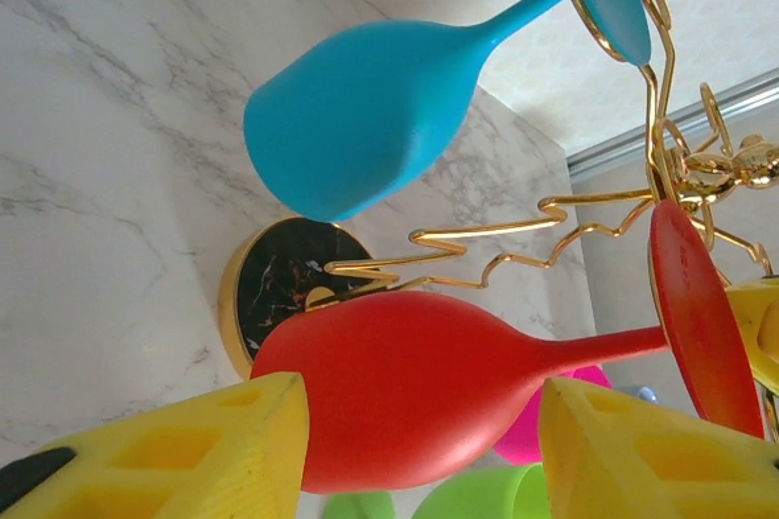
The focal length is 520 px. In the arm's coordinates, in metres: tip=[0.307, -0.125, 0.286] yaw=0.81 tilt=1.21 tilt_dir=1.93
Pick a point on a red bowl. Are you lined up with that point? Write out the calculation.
Red bowl: at (423, 375)
Where the gripper would land if lowered straight down: (19, 464)
Offset right in the image ~ 0.061 m
Offset up in the image ~ 0.024 m
Image right, in the arm's axes = (cos(yaw), sin(yaw)) = (cos(0.81), sin(0.81)) = (0.689, 0.724)
Image up, in the arm's axes = (-sin(yaw), cos(yaw)) = (-0.724, 0.689)
Move = offset right * image right + offset up * image up = 0.061 * (0.689, 0.724) + 0.024 * (-0.724, 0.689) = (0.025, 0.061) m
New position = tip + move = (0.307, -0.125) + (0.025, 0.061) = (0.332, -0.064) m
Length of the move = sqrt(0.025**2 + 0.061**2) = 0.066 m
Lined up (within 0.02 m)? 0.066 >= 0.02, so no
